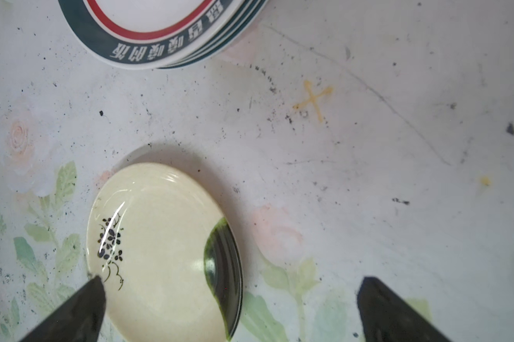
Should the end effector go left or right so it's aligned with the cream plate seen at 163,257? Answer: left
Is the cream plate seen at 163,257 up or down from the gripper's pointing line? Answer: down
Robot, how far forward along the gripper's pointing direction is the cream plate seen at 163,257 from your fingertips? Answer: 9.1 cm
